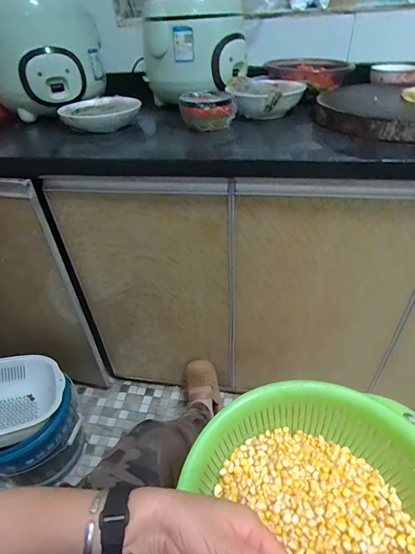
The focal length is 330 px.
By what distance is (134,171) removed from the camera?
676mm

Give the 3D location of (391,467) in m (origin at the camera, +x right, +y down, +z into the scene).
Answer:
(0.236, 0.243, 0.424)

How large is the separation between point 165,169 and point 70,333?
64.4 centimetres

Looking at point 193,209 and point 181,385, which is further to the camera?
point 181,385

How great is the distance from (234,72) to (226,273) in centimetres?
48.1

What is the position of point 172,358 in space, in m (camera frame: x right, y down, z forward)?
(-0.110, 0.255, 1.040)

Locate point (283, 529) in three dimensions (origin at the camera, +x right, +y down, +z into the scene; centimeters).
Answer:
(8.7, 29.1, 38.2)

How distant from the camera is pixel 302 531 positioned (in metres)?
0.38

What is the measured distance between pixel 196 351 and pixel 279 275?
1.280 ft

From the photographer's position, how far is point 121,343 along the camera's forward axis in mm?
1107

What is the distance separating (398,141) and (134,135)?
1.781 ft

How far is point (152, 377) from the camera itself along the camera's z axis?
1185 millimetres

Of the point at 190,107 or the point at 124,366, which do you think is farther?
the point at 124,366

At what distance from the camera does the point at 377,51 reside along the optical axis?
0.91 meters

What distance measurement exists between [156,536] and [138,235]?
60.2 centimetres

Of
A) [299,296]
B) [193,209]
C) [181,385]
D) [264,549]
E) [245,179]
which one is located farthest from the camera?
[181,385]

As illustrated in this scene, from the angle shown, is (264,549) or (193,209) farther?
(193,209)

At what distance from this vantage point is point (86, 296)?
36.83 inches

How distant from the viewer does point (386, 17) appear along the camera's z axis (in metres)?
0.86

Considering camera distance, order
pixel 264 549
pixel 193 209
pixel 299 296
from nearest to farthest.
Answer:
pixel 264 549, pixel 193 209, pixel 299 296

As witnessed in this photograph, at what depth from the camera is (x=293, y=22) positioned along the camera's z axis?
884mm

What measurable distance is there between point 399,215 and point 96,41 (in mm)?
870

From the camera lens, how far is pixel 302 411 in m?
0.47
